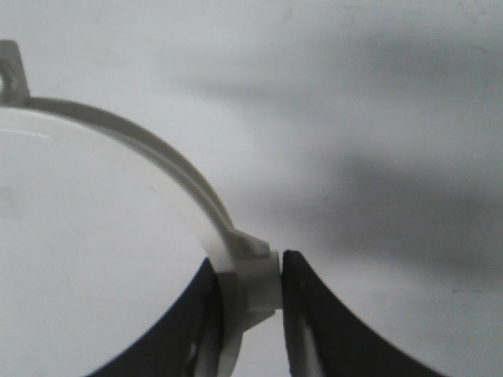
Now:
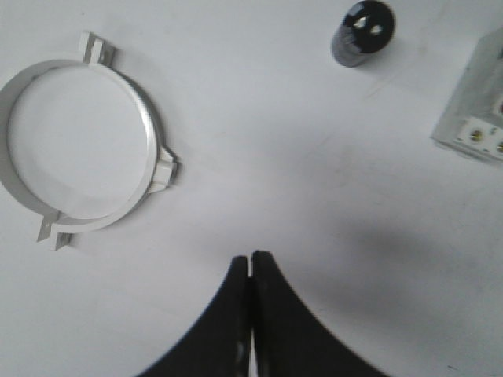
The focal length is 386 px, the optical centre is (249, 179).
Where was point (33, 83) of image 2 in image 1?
out of view
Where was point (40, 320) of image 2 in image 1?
[18, 304]
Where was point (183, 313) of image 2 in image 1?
[159, 251]
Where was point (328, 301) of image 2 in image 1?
[324, 181]
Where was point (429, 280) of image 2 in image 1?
[452, 106]
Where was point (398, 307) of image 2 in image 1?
[419, 158]
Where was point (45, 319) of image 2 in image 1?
[22, 300]
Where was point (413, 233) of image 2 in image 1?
[409, 49]
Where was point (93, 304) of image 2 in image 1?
[60, 270]
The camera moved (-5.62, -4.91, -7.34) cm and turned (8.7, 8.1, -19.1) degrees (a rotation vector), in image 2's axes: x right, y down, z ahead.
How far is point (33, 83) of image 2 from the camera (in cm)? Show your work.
Match in image 1: out of view, so can't triangulate
Estimated depth ~ 28.5 cm
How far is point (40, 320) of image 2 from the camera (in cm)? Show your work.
Match in image 1: (18, 304)
Lens distortion: small
Corrected for the turn = (18, 304) rotated by (-8.7, -8.1, 19.1) degrees = (-123, 281)
Disparity in x = -123 - 40 = -163 px
Pixels from centre = -123 - 249 = -372 px
Depth = (focal length * move right - pixels from centre * move ahead) / disparity = (386 * (-5.62) - (-372) * (-7.34)) / (-163) = (-2169.32 - 2730.48) / (-163) = -4899.8 / (-163) = 30.1 cm
